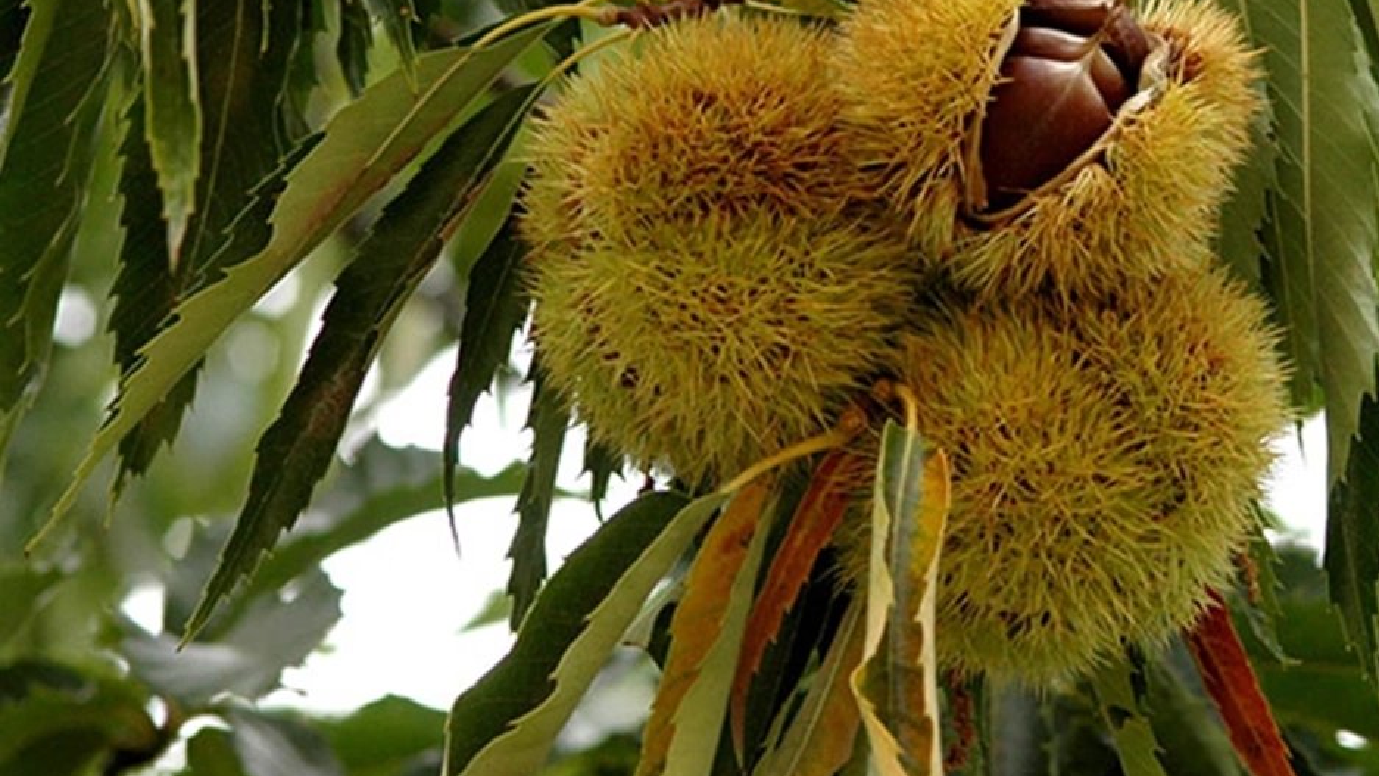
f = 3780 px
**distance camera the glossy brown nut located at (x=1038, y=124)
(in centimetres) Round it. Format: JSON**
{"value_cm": 52}

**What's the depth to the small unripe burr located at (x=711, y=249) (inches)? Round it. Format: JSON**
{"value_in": 20}

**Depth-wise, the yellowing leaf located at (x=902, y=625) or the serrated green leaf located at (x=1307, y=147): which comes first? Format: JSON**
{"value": "yellowing leaf"}

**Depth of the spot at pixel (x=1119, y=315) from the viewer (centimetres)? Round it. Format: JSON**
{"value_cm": 52}

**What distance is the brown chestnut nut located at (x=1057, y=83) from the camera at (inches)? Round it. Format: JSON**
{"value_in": 20}

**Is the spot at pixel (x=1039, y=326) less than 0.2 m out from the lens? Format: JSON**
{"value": false}

